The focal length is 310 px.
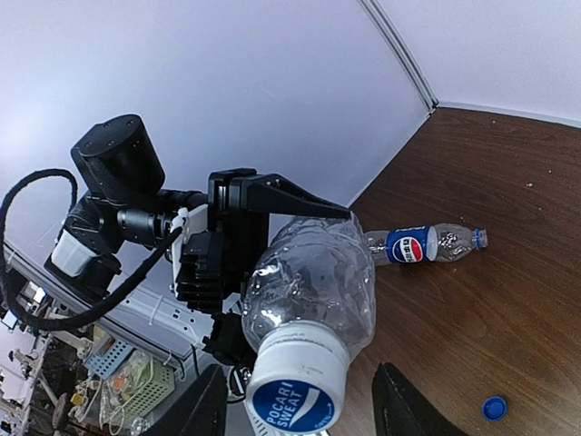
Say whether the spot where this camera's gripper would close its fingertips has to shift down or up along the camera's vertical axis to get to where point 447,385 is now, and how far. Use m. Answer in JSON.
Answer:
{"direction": "down", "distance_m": 0.173}

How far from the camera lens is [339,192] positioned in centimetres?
76.8

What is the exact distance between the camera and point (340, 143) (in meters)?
0.727

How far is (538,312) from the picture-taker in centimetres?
30.6

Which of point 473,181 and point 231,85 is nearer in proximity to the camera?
point 473,181

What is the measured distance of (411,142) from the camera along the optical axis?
0.718 meters

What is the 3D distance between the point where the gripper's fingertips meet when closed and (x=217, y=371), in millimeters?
27

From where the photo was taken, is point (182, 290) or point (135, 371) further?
point (135, 371)

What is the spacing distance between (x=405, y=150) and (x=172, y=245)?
2.176ft

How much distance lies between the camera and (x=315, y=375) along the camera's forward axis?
81mm

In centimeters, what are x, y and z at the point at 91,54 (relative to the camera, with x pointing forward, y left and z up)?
(45.3, 39.9, 31.8)

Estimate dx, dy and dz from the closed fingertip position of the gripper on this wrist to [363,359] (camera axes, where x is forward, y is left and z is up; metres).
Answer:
(0.358, -0.108, -0.174)

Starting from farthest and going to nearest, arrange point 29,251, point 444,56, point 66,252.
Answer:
point 444,56
point 29,251
point 66,252

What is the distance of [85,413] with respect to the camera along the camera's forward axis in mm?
1189

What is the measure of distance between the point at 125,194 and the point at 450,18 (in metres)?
0.666

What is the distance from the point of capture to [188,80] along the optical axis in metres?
0.552

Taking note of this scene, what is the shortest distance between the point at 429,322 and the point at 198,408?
1.424ft

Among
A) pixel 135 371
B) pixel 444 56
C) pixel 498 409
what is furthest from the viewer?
pixel 135 371

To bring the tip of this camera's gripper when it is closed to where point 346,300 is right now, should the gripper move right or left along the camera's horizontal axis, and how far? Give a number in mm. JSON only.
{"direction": "right", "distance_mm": 20}

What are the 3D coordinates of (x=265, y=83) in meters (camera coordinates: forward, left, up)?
(0.615, 0.063, 0.284)

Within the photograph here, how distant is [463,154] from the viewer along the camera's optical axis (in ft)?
1.881

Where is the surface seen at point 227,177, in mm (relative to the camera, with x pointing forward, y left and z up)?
(227, 51, 29)

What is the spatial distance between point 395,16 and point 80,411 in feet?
7.567

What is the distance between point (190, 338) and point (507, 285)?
505 mm

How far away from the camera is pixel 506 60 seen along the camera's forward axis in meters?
0.465

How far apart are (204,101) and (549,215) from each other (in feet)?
2.170
